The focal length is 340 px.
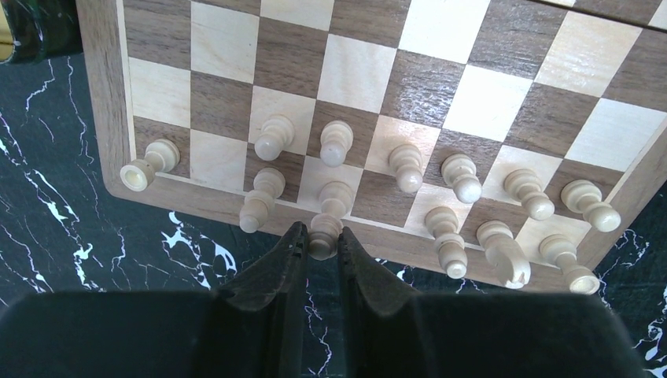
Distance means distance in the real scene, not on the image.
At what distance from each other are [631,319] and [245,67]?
0.996 feet

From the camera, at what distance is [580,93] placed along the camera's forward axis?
0.147m

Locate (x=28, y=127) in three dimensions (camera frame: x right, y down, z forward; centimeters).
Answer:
(-18.9, -4.1, 21.3)

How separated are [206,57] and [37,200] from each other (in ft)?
0.614

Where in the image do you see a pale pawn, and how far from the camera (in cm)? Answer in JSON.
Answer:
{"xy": [337, 142], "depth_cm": 14.8}

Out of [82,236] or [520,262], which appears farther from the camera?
[82,236]

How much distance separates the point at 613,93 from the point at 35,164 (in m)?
0.331

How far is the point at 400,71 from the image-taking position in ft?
0.494

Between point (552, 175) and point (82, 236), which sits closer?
point (552, 175)

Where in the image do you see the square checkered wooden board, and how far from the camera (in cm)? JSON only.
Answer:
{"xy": [106, 118], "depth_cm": 17.7}

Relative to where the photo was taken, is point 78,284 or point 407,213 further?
point 78,284

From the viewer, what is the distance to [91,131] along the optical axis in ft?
0.689

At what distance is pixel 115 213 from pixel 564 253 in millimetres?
282

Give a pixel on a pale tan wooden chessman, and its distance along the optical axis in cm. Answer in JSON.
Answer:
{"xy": [333, 206], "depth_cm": 17.0}

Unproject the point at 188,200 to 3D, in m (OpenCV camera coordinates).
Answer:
(-0.081, 0.005, 0.197)

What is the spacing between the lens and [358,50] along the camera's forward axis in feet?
0.486

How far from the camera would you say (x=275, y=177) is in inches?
6.95

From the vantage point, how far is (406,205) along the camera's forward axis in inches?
7.22

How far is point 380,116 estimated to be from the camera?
161mm

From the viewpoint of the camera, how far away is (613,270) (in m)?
0.220
